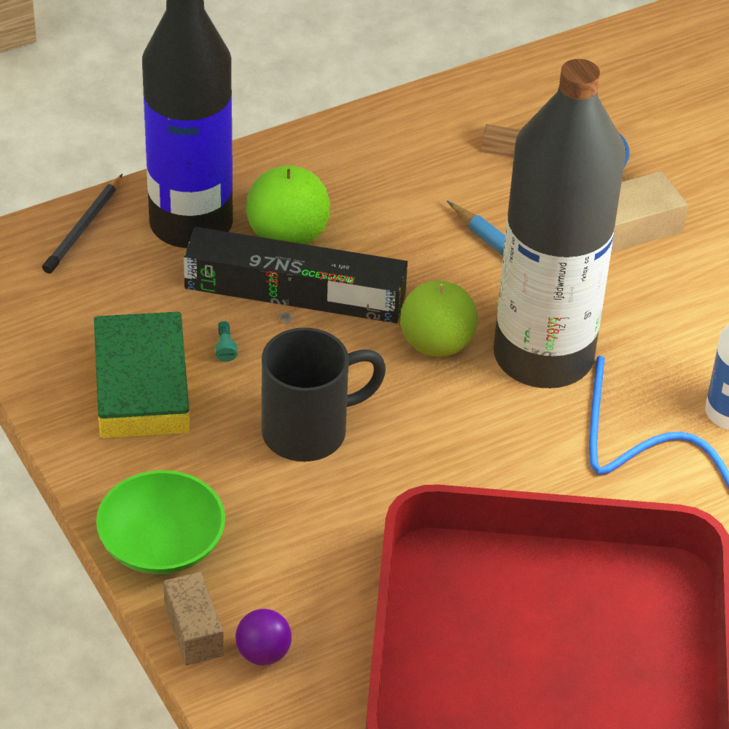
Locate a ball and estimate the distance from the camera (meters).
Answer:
(263,636), 1.744 meters

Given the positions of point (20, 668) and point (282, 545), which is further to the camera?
point (20, 668)

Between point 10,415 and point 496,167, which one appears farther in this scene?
point 496,167

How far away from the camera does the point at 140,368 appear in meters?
1.940

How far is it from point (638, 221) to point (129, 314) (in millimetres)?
466

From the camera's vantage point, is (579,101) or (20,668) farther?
(20,668)

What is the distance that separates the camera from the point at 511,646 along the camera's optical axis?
1.789 meters

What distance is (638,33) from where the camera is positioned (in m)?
2.323

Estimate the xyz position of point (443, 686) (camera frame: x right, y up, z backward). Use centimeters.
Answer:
(6.0, -24.4, -176.1)

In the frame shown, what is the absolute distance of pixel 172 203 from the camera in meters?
2.051

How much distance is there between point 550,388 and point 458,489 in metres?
0.185

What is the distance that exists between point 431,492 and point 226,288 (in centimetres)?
31.6

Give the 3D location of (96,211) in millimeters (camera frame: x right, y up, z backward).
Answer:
(-243, 138, -2105)

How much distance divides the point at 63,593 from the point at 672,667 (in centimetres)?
110.3

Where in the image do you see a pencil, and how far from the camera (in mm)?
(80, 226), 2087 mm

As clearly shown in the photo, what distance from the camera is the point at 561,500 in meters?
1.834

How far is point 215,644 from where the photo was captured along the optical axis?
1763mm

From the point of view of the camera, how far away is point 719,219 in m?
2.138

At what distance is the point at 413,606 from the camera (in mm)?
1813
